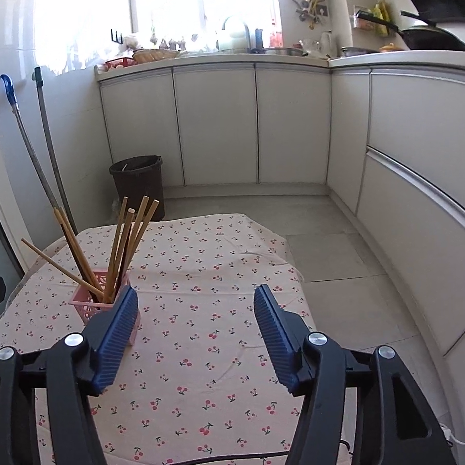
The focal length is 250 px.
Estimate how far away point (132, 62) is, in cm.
111.7
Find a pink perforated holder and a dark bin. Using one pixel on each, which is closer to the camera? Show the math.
Pink perforated holder: pixel (81, 301), depth ≈ 33.1 cm
Dark bin: pixel (136, 175), depth ≈ 105.3 cm
Comparison: 33.1 < 105.3
Closer: pink perforated holder
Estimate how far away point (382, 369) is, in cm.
5.0
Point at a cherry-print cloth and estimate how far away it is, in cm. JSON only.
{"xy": [195, 389], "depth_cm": 28.4}
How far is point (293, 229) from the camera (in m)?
1.067
